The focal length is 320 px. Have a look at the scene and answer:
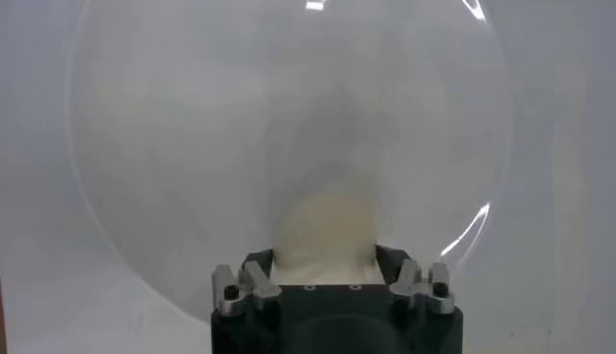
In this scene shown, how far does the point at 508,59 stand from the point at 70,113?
344 mm

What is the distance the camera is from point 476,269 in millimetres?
280

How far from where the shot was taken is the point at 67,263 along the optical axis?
8.39 inches

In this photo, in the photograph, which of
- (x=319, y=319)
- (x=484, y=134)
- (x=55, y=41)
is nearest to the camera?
(x=319, y=319)

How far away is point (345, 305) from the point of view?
0.150 meters

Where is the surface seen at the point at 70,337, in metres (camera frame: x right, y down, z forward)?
(-0.165, 0.106, 0.216)

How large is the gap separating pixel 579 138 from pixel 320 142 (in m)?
0.251

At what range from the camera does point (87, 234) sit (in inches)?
8.44

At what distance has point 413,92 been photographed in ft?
0.821

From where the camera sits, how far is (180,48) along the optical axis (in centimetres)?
21.3

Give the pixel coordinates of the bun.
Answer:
(325,236)

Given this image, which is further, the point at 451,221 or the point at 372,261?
the point at 451,221

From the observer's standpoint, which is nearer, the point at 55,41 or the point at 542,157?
the point at 55,41

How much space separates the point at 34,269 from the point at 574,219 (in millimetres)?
446

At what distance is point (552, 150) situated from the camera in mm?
289

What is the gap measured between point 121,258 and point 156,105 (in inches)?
4.25

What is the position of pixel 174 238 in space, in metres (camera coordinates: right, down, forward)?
(-0.096, 0.039, 0.223)

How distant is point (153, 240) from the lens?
0.219 metres
